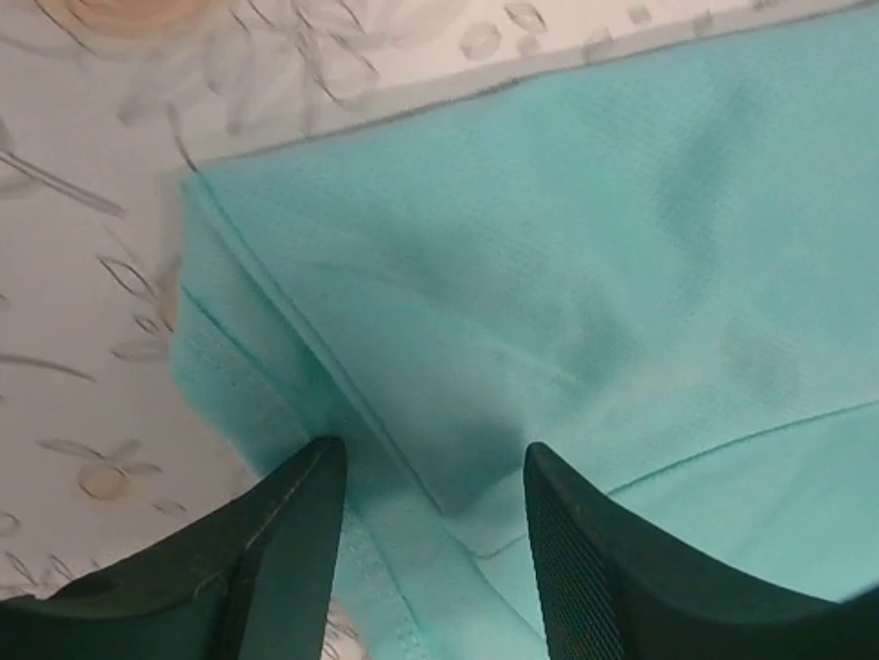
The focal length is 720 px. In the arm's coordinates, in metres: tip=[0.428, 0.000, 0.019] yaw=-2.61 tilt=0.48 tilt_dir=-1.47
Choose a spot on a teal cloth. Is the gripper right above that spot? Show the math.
Teal cloth: at (721, 270)
Spot straight below the gripper: (426, 450)
Error right in the image: about 0.062 m
Error up in the image: about 0.037 m
Image right, in the arm's axes = (cos(yaw), sin(yaw)) = (cos(-2.61), sin(-2.61)) = (-0.862, -0.507)
Image up, in the arm's axes = (-sin(yaw), cos(yaw)) = (0.507, -0.862)
Move = error right * image right + error up * image up = 0.062 * (-0.862, -0.507) + 0.037 * (0.507, -0.862) = (-0.035, -0.063) m
New position = tip + move = (0.428, 0.000) + (-0.035, -0.063) = (0.393, -0.063) m
Length of the move = sqrt((-0.035)^2 + (-0.063)^2) = 0.072 m
Lined up (within 0.02 m)? 0.072 >= 0.02, so no
